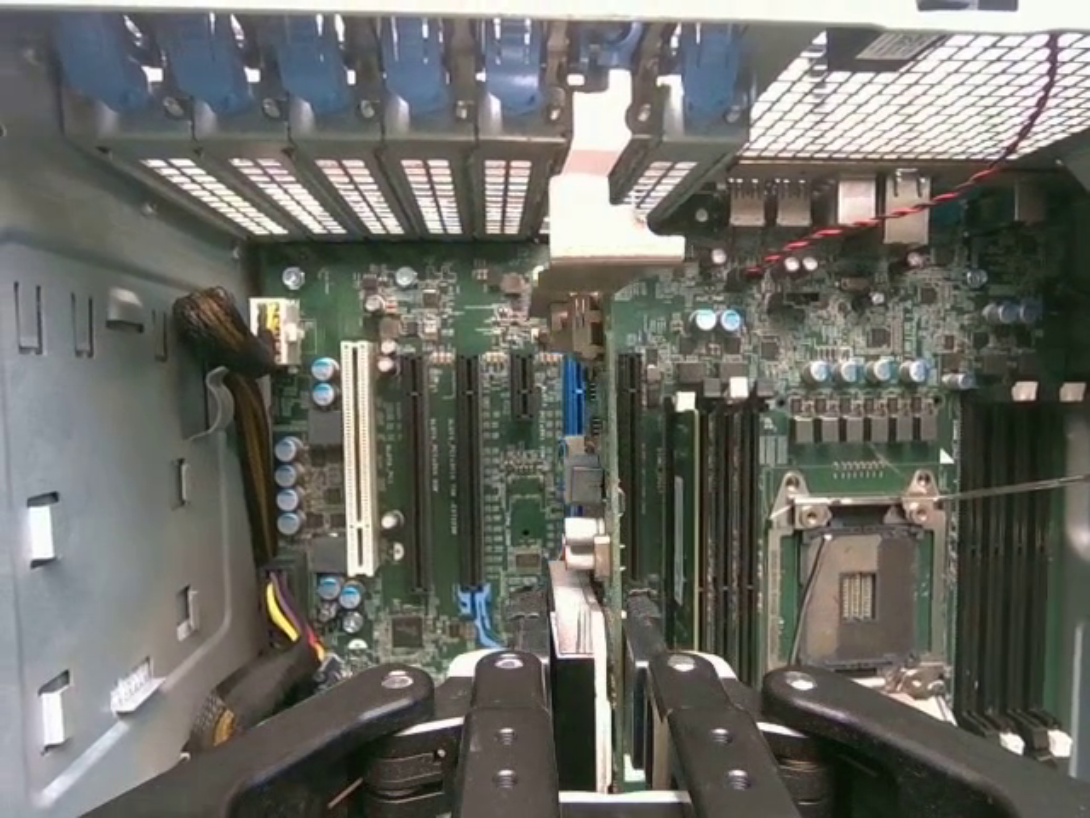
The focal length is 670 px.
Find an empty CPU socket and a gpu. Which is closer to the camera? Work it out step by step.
Empty CPU socket: pixel (854, 595), depth ≈ 27.2 cm
Gpu: pixel (579, 588), depth ≈ 15.0 cm
Comparison: 15.0 < 27.2
Closer to the camera: gpu
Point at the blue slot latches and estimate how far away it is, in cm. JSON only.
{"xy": [416, 69], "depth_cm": 13.3}
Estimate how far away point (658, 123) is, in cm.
15.1
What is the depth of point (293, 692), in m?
0.226
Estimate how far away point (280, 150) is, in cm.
15.1
